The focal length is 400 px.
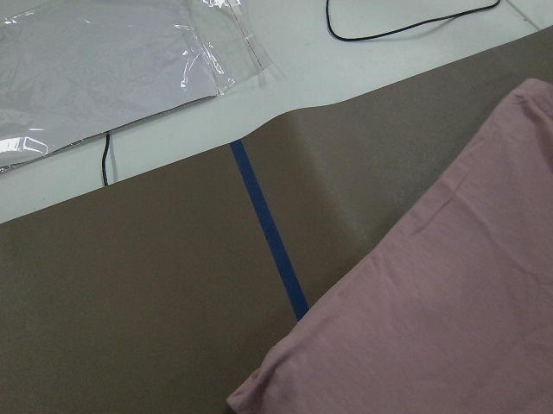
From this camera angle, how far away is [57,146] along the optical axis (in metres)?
0.49

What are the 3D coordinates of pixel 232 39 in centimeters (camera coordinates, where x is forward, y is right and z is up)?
(55.3, -6.2, 23.5)

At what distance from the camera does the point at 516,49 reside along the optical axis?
350 millimetres

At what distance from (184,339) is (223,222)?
3.45 inches

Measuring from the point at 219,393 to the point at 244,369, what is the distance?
0.02 meters

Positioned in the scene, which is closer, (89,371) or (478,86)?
(89,371)

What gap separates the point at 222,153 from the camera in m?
0.33

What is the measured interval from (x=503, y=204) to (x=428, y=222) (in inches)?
2.14

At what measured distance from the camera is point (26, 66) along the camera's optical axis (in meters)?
0.57

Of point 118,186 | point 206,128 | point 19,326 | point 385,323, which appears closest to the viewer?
point 385,323

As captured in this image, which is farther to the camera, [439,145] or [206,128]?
[206,128]

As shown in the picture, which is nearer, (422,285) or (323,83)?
(422,285)

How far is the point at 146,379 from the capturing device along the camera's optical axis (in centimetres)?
25.6

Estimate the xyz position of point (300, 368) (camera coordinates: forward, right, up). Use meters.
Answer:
(0.248, 0.014, -0.099)

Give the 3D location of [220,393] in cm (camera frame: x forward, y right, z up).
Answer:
(24.7, -3.5, -11.4)

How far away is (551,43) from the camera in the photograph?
0.35 m

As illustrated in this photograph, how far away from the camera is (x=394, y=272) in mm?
270

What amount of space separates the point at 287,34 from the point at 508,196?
0.38 meters

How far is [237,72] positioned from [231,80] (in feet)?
0.05

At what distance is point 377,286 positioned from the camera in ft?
0.88

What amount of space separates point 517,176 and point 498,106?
67 mm

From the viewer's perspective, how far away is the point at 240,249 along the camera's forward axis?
0.954 feet

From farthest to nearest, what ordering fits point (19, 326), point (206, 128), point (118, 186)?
1. point (206, 128)
2. point (118, 186)
3. point (19, 326)
